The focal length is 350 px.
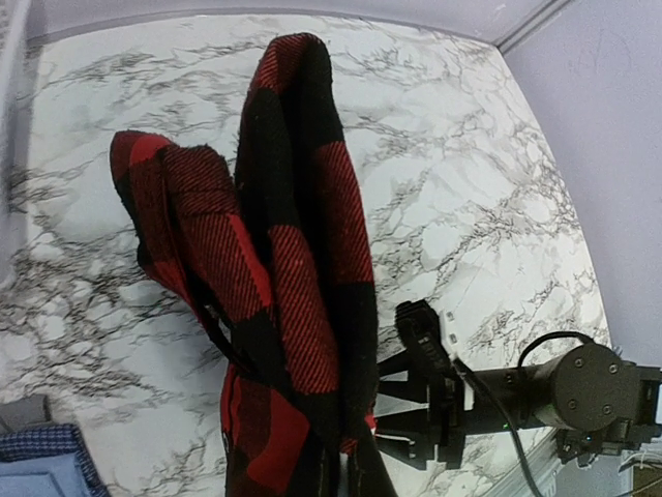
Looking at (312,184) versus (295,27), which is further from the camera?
(295,27)

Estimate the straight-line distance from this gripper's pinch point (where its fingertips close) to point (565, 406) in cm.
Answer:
16.7

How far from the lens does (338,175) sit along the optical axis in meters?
0.080

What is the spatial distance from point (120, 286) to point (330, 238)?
0.266 metres

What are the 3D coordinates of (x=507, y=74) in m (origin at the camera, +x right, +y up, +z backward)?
(0.352, 0.375, -0.598)

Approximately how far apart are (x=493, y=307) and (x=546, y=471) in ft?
0.986

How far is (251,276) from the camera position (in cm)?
7.4

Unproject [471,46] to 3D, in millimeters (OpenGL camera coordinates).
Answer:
(263, 412, -569)

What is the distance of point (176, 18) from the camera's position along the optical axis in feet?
1.116

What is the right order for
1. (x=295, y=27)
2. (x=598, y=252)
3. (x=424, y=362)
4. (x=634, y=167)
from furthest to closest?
(x=598, y=252) → (x=634, y=167) → (x=295, y=27) → (x=424, y=362)

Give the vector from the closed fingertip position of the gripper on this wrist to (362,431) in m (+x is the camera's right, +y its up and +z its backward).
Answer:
(0.005, 0.010, 0.015)

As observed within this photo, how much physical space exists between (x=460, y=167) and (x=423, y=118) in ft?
0.281

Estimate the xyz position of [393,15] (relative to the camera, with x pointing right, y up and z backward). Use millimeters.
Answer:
(95, 408, -492)

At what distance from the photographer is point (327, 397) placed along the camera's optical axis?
7.4cm

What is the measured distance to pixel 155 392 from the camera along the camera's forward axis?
25.6 centimetres

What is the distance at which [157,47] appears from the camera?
32.3cm

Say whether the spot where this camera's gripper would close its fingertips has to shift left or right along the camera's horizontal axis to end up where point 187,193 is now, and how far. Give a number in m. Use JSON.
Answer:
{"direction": "left", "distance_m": 0.036}

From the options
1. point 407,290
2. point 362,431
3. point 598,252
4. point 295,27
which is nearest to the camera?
point 362,431

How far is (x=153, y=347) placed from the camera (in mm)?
265

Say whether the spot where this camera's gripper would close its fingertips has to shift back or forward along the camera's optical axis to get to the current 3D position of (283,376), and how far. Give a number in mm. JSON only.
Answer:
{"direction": "back", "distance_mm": 17}

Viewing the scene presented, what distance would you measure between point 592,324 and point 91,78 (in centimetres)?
85.0

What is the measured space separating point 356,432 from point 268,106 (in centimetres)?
8.1

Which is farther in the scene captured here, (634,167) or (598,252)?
(598,252)

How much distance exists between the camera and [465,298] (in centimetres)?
40.7

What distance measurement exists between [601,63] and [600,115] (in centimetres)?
10.7

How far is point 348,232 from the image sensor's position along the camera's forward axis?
0.262 ft

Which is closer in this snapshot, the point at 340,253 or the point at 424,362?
the point at 340,253
